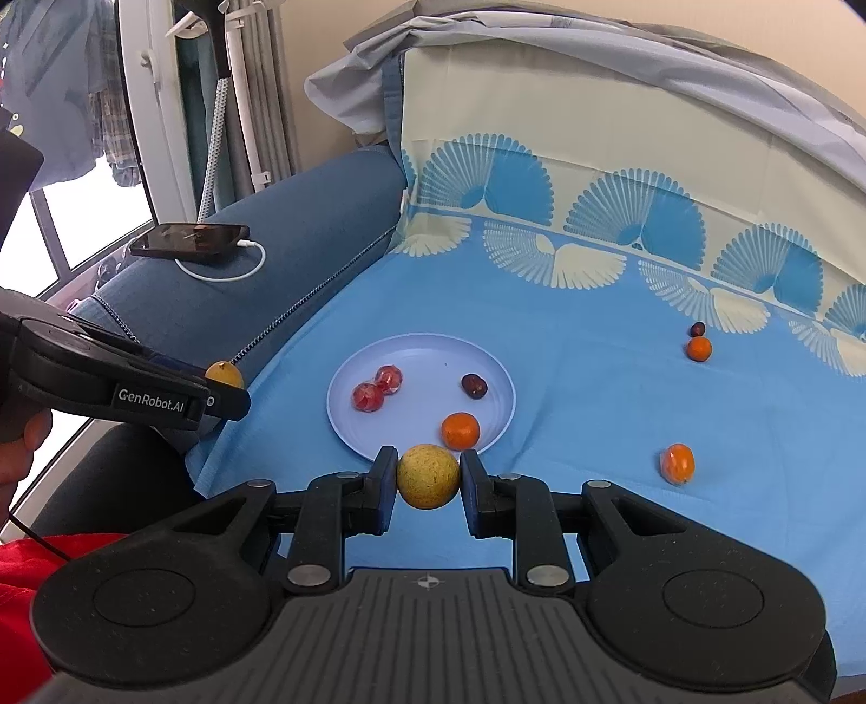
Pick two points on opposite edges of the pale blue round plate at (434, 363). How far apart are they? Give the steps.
Real size ≈ 19.9 cm
Edges: (327, 401), (513, 388)
Size in pixels = √((513 - 327)² + (401 - 388)²) = 186 px
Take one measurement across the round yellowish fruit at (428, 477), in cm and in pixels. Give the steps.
Real size ≈ 2.1 cm
Edges: (428, 444), (428, 509)
Size in pixels = 509 - 444 = 65 px
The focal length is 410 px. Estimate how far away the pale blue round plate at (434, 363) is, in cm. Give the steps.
Depth = focal length · real size / size in pixels = 410 · 19.9 / 186 = 43.9 cm
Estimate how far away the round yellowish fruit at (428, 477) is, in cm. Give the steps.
Depth = focal length · real size / size in pixels = 410 · 2.1 / 65 = 13.2 cm
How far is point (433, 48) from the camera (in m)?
0.604
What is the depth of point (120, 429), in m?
0.359
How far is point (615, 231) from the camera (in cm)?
65.3
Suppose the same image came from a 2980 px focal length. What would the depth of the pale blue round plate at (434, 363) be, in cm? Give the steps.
Depth = focal length · real size / size in pixels = 2980 · 19.9 / 186 = 318.8 cm
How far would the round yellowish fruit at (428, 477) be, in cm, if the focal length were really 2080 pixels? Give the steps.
Depth = focal length · real size / size in pixels = 2080 · 2.1 / 65 = 67.2 cm
